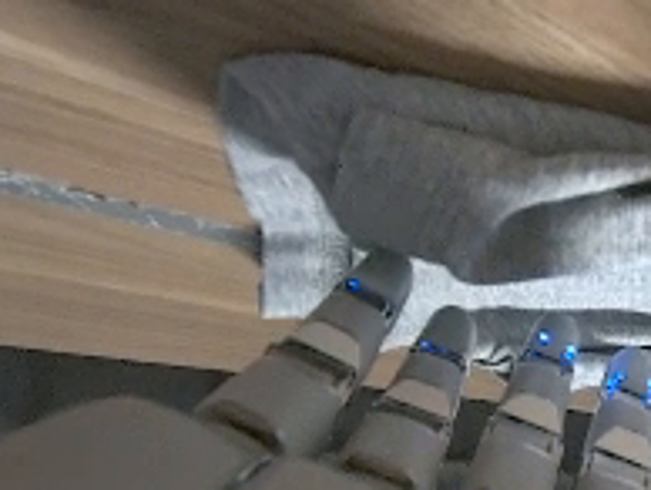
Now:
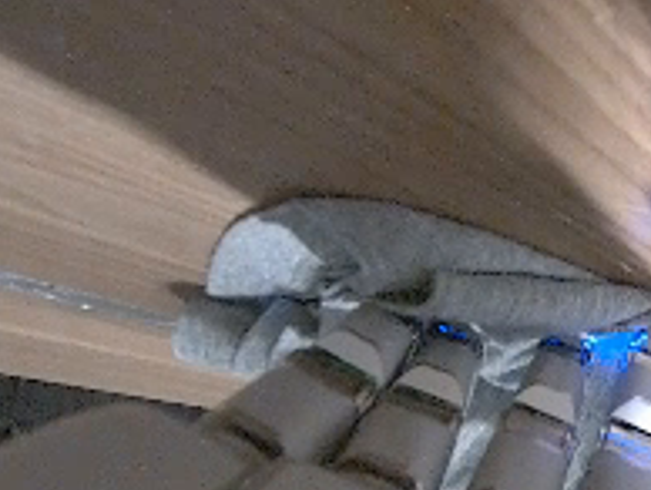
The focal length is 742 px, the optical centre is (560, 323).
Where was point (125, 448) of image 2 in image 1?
on the gripper
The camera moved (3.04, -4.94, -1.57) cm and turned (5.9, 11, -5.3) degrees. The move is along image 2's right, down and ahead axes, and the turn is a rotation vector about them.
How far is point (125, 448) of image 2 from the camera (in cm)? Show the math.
Match in image 1: it moves with the camera, so can't triangulate
Depth by eye ≈ 7.2 cm
